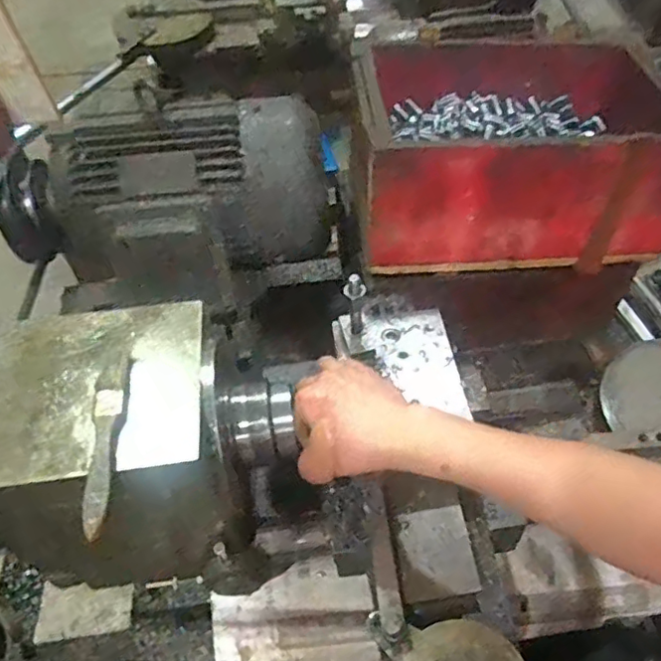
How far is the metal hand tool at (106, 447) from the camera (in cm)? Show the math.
Opposite edges: (116, 355), (94, 540)
True size across the view ≈ 12.8 cm
Size in the image = √((116 - 94)² + (540 - 355)²) = 186 px
Focal length ≈ 590 px
Depth = focal length × true size / size in the image = 590 × 12.8 / 186 = 40.6 cm
